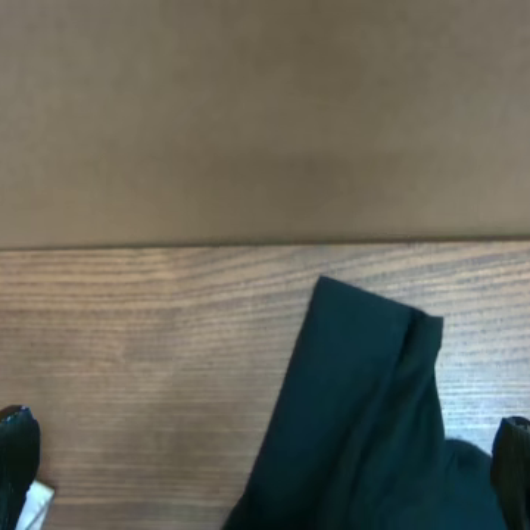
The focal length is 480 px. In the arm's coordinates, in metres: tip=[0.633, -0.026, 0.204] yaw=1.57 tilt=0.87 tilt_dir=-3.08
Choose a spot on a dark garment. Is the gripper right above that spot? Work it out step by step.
Dark garment: pixel (359, 468)
Going straight down, the gripper lands at: (292, 462)
Offset right in the picture ≈ 0.037 m
Offset up in the picture ≈ -0.003 m
Picture right, in the arm's axes = (cos(yaw), sin(yaw)) = (cos(1.57), sin(1.57)) = (0.001, 1.000)
Picture up, in the arm's axes = (-sin(yaw), cos(yaw)) = (-1.000, 0.001)
Move = offset right × picture right + offset up × picture up = 0.037 × (0.001, 1.000) + (-0.003) × (-1.000, 0.001) = (0.003, 0.037) m
New position = tip + move = (0.633, -0.026) + (0.003, 0.037) = (0.636, 0.011) m
Length of the move = √(0.003² + 0.037²) = 0.037 m
Lined up (within 0.02 m)? 0.037 ≥ 0.02, so no
